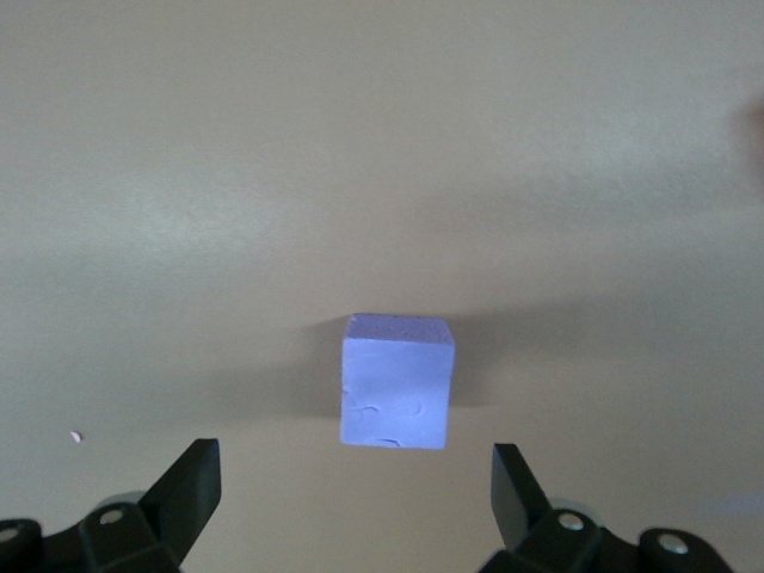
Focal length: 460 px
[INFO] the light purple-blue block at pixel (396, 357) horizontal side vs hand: Right
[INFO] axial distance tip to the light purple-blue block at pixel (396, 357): 3.3 in
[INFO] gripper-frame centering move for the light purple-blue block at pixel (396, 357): 0.6 in right, 0.8 in up
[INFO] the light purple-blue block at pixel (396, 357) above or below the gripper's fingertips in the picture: Above
